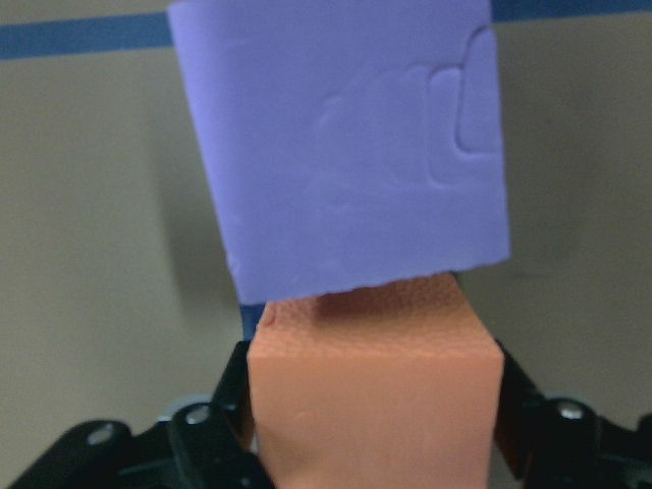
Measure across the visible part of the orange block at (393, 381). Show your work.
Actual span ~ 5.7 cm
Endpoints: (250, 381), (500, 381)
Apparent span = 500 - 250 = 250 px
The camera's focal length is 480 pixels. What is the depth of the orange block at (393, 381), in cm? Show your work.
Distance = focal length * actual span / apparent span = 480 * 5.7 / 250 = 10.9 cm
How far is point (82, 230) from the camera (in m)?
0.160
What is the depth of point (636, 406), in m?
0.173
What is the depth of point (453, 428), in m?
0.110
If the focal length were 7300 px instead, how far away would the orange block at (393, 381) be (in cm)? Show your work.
Distance = focal length * actual span / apparent span = 7300 * 5.7 / 250 = 166.4 cm
